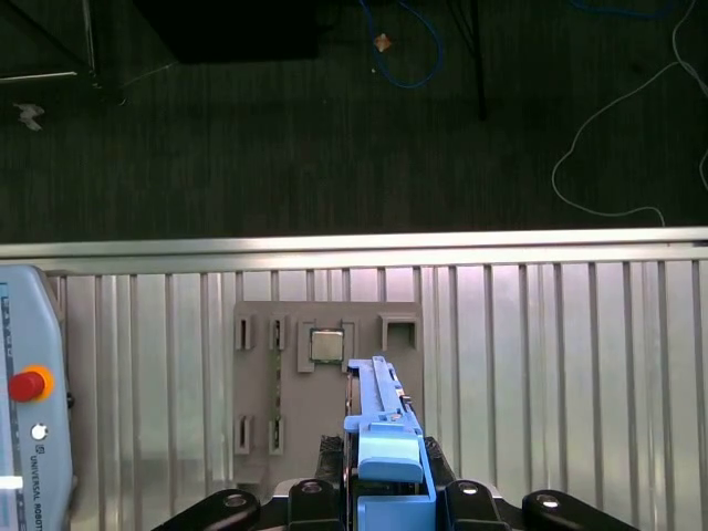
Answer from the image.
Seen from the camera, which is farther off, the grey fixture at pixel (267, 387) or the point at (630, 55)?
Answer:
The point at (630, 55)
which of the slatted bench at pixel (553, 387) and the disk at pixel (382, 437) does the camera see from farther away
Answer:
The slatted bench
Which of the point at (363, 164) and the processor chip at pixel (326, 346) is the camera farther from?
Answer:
The point at (363, 164)
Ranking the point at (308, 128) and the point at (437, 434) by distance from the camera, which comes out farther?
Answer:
The point at (308, 128)
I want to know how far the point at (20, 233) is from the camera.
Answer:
1309 mm
